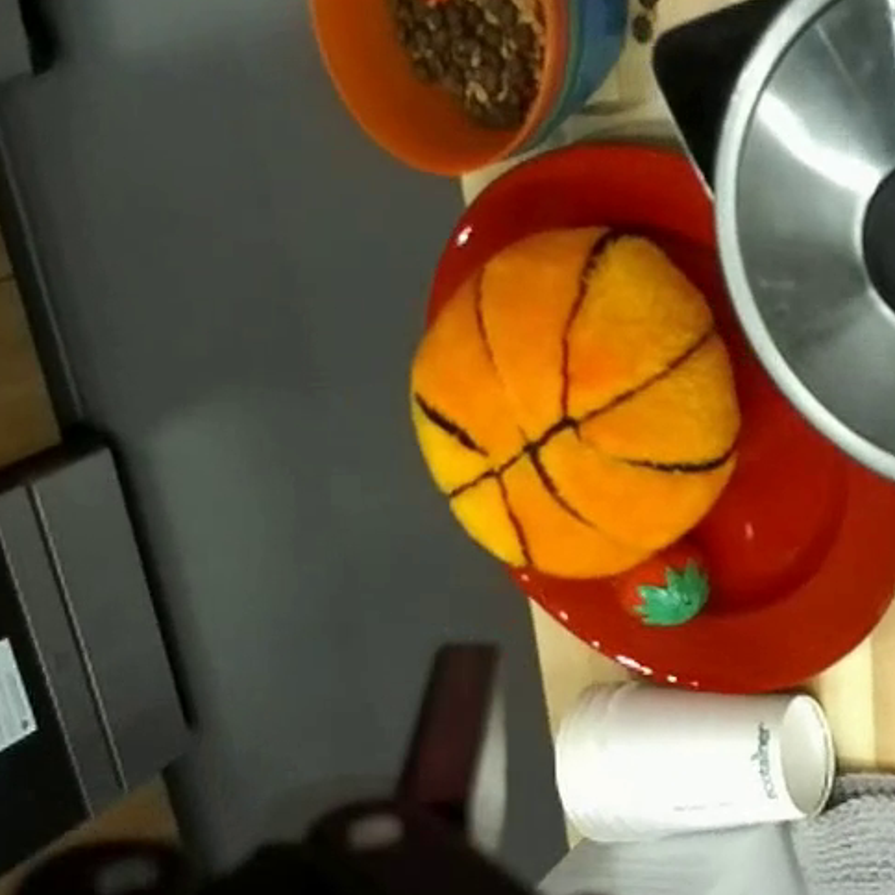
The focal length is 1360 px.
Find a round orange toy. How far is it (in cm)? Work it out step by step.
Location: (574, 370)
Opposite edges: (491, 259), (664, 546)
Span in the image = sqrt((664 - 491)**2 + (546 - 259)**2) = 335 px
Actual span ~ 13.4 cm
Distance = focal length * actual span / span in the image = 1360 * 13.4 / 335 = 54.4 cm
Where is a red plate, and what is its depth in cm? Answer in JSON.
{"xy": [803, 537], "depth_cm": 59.2}
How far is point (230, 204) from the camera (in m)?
2.17
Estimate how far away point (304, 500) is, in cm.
240.1
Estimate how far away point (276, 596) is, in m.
2.58
